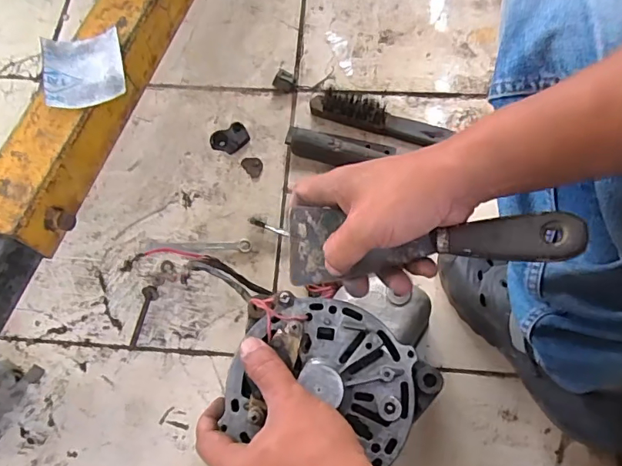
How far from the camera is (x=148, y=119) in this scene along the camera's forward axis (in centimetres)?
72.7

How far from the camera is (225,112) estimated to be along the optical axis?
2.380 ft

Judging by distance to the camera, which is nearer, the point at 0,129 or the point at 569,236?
the point at 569,236

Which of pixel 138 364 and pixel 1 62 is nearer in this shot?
pixel 138 364

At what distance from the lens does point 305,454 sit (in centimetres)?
28.1

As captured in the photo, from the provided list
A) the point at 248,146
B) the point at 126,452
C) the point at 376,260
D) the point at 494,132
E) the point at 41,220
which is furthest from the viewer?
the point at 248,146

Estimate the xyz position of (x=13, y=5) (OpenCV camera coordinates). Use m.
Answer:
(-0.501, -0.382, 0.798)

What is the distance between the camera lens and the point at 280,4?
0.803 meters

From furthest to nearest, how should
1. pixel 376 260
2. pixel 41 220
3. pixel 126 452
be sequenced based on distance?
1. pixel 126 452
2. pixel 41 220
3. pixel 376 260

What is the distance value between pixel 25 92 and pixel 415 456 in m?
0.762

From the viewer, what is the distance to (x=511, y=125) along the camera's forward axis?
0.273 metres

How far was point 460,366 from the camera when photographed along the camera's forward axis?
0.581 meters

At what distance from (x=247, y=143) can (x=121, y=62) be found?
0.695 feet

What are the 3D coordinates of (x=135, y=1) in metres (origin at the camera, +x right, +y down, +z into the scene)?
(-0.215, -0.283, 0.581)

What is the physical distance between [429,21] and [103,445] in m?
0.770

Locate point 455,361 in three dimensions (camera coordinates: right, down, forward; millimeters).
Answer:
(177, 157, 583)

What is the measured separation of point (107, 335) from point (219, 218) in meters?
0.207

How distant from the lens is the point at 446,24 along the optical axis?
2.533 feet

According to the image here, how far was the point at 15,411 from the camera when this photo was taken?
1.846 feet

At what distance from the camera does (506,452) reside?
543 mm

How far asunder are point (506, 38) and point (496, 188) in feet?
0.453

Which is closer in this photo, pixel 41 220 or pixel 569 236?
pixel 569 236

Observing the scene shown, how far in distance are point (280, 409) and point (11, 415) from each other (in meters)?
0.438
